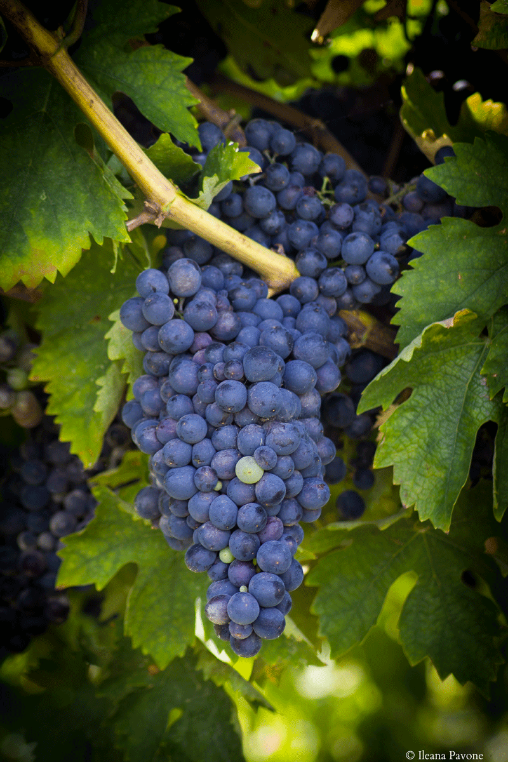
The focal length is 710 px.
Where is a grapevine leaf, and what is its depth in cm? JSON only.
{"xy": [82, 350], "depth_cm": 34.2}
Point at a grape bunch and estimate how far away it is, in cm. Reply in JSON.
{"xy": [257, 374], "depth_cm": 24.8}
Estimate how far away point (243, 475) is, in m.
0.240
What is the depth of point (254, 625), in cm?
23.3
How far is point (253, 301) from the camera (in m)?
0.277
